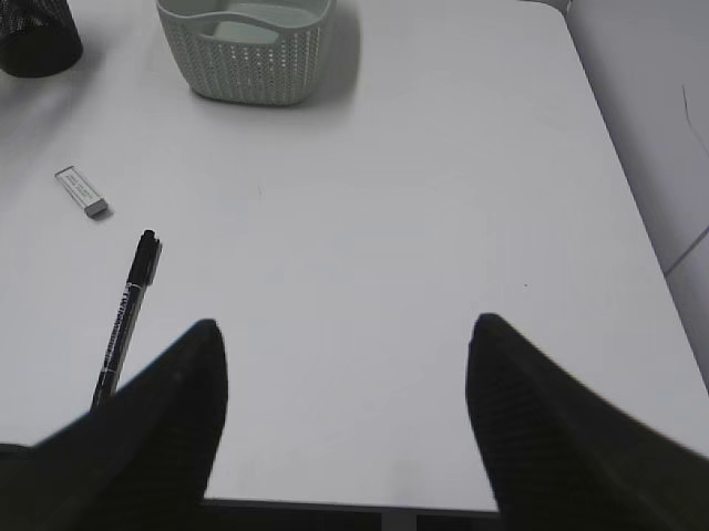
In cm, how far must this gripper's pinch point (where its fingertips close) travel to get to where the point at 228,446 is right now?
23.2

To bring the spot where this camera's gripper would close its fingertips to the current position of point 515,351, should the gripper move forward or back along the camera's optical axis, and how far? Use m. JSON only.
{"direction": "back", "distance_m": 0.021}

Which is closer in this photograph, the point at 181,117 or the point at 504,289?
the point at 504,289

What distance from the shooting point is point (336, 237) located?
1.382 ft

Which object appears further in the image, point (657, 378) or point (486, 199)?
point (486, 199)

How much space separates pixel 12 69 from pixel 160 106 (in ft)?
0.458

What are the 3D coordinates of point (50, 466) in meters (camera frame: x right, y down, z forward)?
(-0.038, 0.028, 0.068)

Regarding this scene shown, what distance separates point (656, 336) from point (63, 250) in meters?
0.429

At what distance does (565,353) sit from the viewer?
0.375 meters

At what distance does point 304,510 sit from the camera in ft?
1.018

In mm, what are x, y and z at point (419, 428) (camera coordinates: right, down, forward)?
(39, 113, 336)

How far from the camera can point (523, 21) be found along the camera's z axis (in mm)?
630

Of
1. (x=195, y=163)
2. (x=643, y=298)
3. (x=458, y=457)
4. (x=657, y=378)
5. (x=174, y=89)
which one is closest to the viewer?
(x=458, y=457)

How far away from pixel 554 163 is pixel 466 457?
0.283 m

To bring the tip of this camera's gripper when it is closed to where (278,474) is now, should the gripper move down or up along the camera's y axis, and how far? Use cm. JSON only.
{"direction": "down", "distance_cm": 10.6}

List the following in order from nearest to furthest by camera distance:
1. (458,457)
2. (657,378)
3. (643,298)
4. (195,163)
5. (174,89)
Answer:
1. (458,457)
2. (657,378)
3. (643,298)
4. (195,163)
5. (174,89)

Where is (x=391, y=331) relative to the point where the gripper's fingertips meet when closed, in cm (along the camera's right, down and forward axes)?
(2.5, 3.4, 25.4)

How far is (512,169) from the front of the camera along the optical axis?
48.2 cm

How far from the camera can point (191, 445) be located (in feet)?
0.314

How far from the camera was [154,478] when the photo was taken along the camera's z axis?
0.260 feet

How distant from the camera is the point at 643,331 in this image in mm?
391

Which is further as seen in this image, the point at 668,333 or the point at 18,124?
the point at 18,124

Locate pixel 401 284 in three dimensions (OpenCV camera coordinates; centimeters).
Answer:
(3.3, 2.9, 39.9)

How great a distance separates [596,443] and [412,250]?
347 millimetres

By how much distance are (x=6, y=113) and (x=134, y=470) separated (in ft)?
1.673

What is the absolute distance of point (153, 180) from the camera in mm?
442

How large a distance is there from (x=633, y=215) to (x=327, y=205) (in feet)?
0.843
